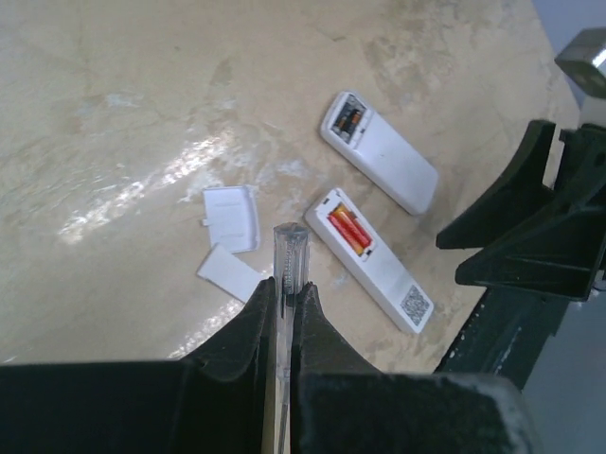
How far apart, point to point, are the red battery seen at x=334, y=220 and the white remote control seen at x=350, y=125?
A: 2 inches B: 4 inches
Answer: B: 4 inches
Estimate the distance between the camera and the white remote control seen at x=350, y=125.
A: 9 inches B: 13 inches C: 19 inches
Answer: B: 13 inches
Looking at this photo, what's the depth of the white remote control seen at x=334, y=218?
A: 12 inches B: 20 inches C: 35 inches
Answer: A: 12 inches
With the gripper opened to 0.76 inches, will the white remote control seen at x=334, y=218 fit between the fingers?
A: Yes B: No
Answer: B: No
